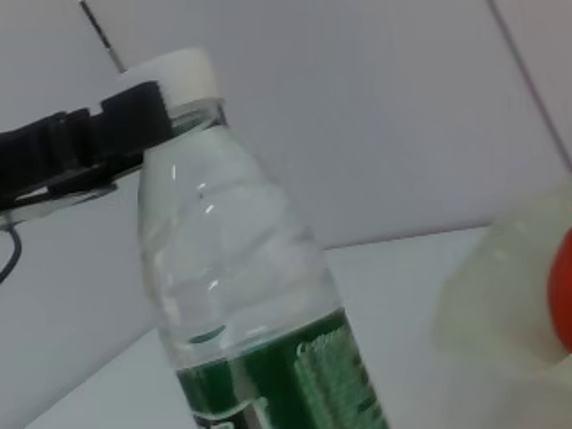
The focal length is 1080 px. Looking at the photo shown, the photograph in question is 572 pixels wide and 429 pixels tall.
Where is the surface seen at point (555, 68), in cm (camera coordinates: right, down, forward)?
(14.8, -8.0, 62.8)

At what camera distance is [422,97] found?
0.714m

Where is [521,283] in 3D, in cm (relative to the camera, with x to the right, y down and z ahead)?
(10.8, 3.2, 51.1)

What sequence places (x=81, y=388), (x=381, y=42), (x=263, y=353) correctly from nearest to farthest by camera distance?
(x=263, y=353), (x=381, y=42), (x=81, y=388)

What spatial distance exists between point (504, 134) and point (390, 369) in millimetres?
172

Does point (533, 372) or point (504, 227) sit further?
point (504, 227)

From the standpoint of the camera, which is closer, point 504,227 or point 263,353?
point 263,353

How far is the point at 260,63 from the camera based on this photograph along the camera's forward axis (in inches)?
32.14

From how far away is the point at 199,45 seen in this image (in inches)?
33.77

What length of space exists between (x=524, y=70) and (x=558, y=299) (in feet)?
0.687

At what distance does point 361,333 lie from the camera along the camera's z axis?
0.673 meters

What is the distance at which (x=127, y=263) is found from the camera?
0.966m

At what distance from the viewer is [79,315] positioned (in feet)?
3.101

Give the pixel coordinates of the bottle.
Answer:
(267, 404)

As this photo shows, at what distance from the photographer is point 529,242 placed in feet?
1.721

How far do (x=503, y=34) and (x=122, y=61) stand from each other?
0.408m

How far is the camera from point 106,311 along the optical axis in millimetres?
957

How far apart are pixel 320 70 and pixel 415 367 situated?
0.868 ft
